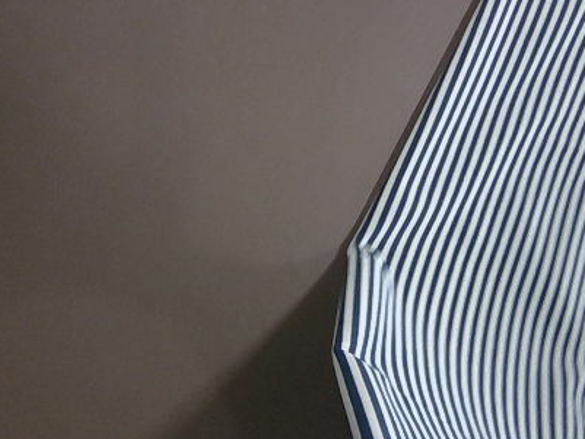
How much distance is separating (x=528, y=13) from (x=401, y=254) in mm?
152

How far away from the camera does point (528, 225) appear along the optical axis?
13.22 inches

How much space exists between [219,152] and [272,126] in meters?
0.028

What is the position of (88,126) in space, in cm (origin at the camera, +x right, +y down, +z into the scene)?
(-8.7, -4.0, 29.9)

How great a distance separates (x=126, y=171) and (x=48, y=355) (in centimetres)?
8.2

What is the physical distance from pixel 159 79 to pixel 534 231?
196 mm

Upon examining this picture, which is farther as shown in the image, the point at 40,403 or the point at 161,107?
the point at 161,107

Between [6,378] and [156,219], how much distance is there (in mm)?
86

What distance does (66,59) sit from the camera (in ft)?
0.989

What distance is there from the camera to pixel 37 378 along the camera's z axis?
0.278m

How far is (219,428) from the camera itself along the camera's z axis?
28.9 cm

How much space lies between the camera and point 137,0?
0.312m

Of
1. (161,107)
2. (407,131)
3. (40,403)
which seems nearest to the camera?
(40,403)

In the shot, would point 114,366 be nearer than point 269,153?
Yes

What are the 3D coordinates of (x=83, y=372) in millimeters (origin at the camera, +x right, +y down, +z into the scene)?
(-84, 62, 282)

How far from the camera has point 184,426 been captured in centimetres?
28.6

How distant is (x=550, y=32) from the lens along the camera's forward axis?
0.357 metres

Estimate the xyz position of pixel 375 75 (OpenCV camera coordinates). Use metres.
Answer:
(0.041, -0.071, 0.332)

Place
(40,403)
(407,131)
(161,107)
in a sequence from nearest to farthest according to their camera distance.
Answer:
(40,403) < (161,107) < (407,131)

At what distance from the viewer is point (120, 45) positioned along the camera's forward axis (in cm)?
30.7

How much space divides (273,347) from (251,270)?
0.116ft

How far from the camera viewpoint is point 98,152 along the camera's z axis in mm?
298

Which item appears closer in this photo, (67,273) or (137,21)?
(67,273)
